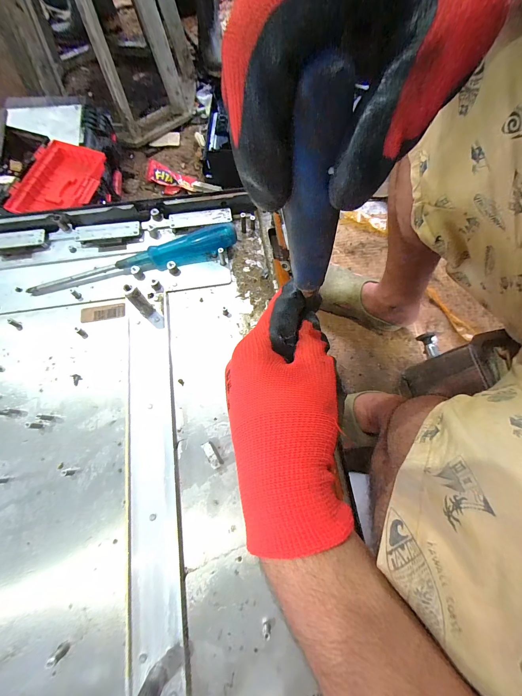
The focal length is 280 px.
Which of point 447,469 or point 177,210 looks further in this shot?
point 177,210

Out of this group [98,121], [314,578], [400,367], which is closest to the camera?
[314,578]

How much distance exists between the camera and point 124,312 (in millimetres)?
320

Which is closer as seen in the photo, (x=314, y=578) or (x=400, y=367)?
(x=314, y=578)

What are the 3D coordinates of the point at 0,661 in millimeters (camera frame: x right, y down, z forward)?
(-210, 253, 224)

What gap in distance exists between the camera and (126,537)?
0.823ft

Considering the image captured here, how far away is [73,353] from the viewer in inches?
12.16

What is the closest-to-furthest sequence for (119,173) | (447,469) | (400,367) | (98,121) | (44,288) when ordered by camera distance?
(447,469) → (44,288) → (400,367) → (98,121) → (119,173)

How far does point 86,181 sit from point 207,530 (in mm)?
701

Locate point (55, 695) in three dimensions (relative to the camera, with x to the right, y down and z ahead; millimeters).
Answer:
(-162, 273, 217)

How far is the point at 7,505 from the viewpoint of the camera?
0.258 metres

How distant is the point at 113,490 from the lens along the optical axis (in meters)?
0.261

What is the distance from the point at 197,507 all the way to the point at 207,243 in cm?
28.1

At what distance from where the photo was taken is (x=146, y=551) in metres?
0.246

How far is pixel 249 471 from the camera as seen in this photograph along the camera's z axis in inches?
5.97

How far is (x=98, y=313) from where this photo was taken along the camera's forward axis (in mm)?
321

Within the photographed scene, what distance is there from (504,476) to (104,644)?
0.318 metres

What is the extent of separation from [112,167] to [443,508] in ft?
3.260

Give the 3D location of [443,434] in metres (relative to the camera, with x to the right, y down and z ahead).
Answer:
(0.120, 0.057, 0.182)

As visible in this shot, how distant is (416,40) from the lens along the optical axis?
3.57 inches

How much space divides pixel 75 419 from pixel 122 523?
0.369 ft

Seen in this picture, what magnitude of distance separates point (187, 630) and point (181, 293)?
12.51 inches

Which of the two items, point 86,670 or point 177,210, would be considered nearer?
point 86,670
